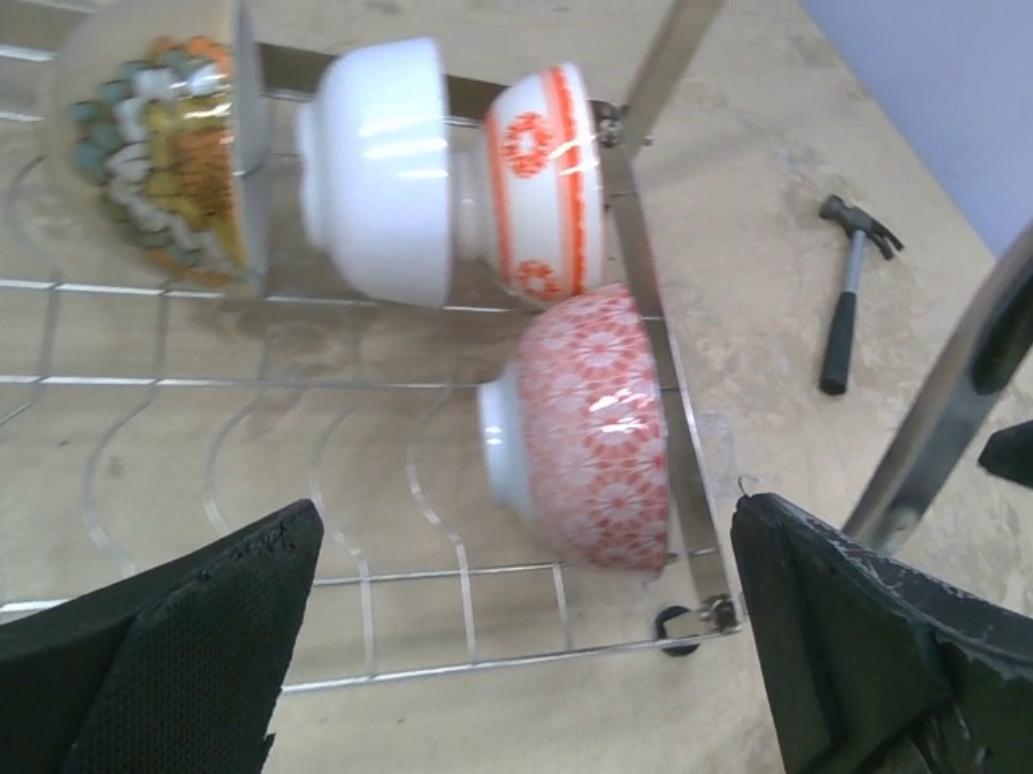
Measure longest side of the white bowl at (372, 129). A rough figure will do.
The longest measurement of the white bowl at (372, 129) is around 10 cm.
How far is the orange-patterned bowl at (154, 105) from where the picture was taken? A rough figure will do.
From the viewpoint of this photo, the orange-patterned bowl at (154, 105) is 22 cm away.
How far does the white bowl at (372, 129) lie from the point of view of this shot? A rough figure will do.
The white bowl at (372, 129) appears at a camera distance of 25 cm.
